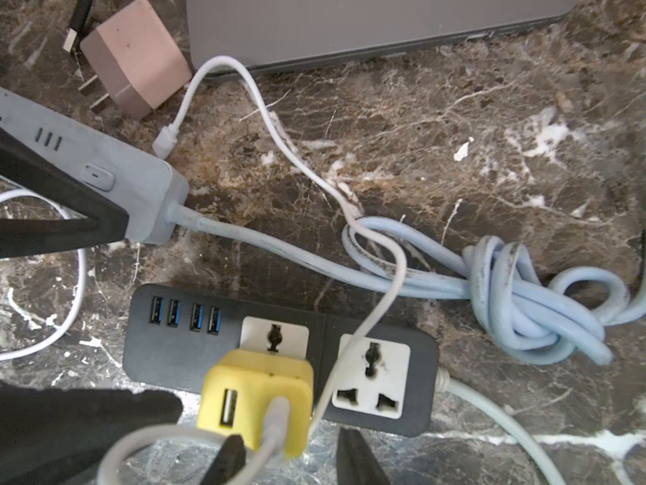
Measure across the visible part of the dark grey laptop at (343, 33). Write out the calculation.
True size ≈ 17.8 cm
Opposite edges: (189, 33), (503, 33)
Size in pixels = 503 − 189 = 314 px
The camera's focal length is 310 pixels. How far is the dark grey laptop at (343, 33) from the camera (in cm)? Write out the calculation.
Distance = focal length × true size / size in pixels = 310 × 17.8 / 314 = 17.6 cm
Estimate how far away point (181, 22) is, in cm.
19.6
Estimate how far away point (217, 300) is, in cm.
16.0
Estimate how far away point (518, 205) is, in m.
0.18
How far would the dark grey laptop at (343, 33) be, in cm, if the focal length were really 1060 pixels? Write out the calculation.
Distance = focal length × true size / size in pixels = 1060 × 17.8 / 314 = 60.1 cm
